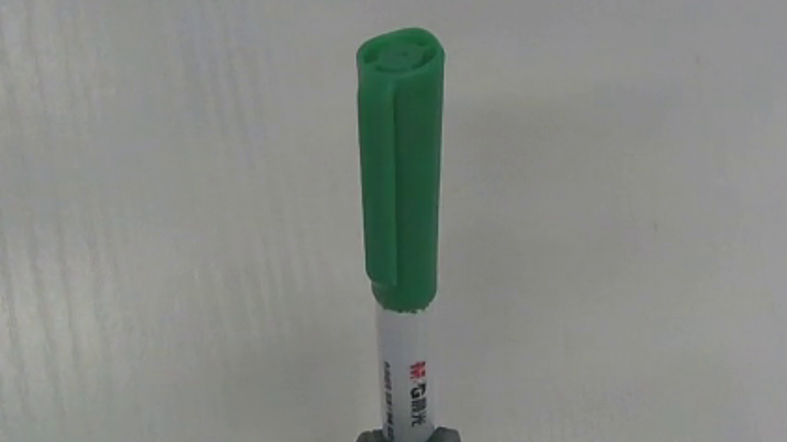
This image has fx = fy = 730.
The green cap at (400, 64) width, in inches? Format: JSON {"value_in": 0.4}
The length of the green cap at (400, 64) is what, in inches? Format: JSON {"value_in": 1.6}
